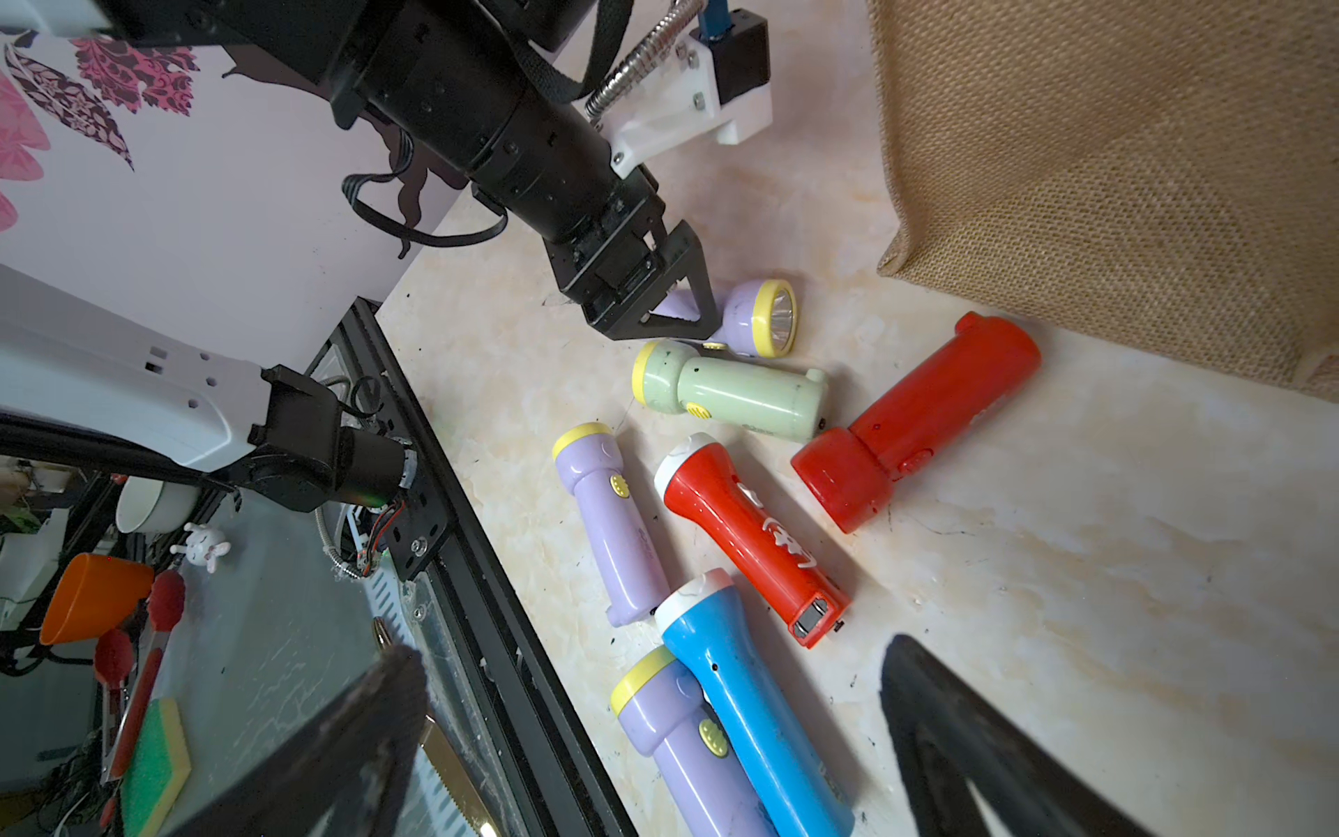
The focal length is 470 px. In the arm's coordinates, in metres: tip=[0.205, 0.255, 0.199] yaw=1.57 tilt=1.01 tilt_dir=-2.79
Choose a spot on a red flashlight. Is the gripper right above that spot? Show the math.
Red flashlight: pixel (699, 486)
Where the gripper would land: (829, 657)
Gap right in the image ≈ -0.050 m
Gap up in the image ≈ 0.080 m
Image right, in the arm's axes = (cos(yaw), sin(yaw)) = (cos(1.57), sin(1.57)) = (0.001, 1.000)
Image up, in the arm's axes = (-sin(yaw), cos(yaw)) = (-1.000, 0.001)
Move = gap right * image right + gap up * image up = -0.050 * (0.001, 1.000) + 0.080 * (-1.000, 0.001) = (-0.080, -0.050) m
Target = tip + move = (0.205, 0.255) + (-0.080, -0.050) = (0.125, 0.205) m
Distance to move = sqrt((-0.080)^2 + (-0.050)^2) = 0.094 m
Lined up (within 0.02 m)? 0.094 >= 0.02, so no
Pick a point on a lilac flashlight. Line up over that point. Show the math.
Lilac flashlight: pixel (588, 457)
Where the gripper would land: (829, 657)
Gap right in the image ≈ -0.129 m
Gap up in the image ≈ 0.110 m
Image right, in the arm's axes = (cos(yaw), sin(yaw)) = (cos(1.57), sin(1.57)) = (0.001, 1.000)
Image up, in the arm's axes = (-sin(yaw), cos(yaw)) = (-1.000, 0.001)
Move = gap right * image right + gap up * image up = -0.129 * (0.001, 1.000) + 0.110 * (-1.000, 0.001) = (-0.110, -0.129) m
Target = tip + move = (0.205, 0.255) + (-0.110, -0.129) = (0.095, 0.126) m
Distance to move = sqrt((-0.110)^2 + (-0.129)^2) = 0.170 m
Lined up before the move (within 0.02 m)? 0.170 >= 0.02, so no
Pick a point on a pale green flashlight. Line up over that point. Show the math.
Pale green flashlight: pixel (764, 399)
Where the gripper would land: (829, 657)
Gap right in the image ≈ -0.009 m
Gap up in the image ≈ 0.123 m
Image right, in the arm's axes = (cos(yaw), sin(yaw)) = (cos(1.57), sin(1.57)) = (0.001, 1.000)
Image up, in the arm's axes = (-sin(yaw), cos(yaw)) = (-1.000, 0.001)
Move = gap right * image right + gap up * image up = -0.009 * (0.001, 1.000) + 0.123 * (-1.000, 0.001) = (-0.123, -0.009) m
Target = tip + move = (0.205, 0.255) + (-0.123, -0.009) = (0.082, 0.246) m
Distance to move = sqrt((-0.123)^2 + (-0.009)^2) = 0.123 m
Lined up before the move (within 0.02 m)? 0.123 >= 0.02, so no
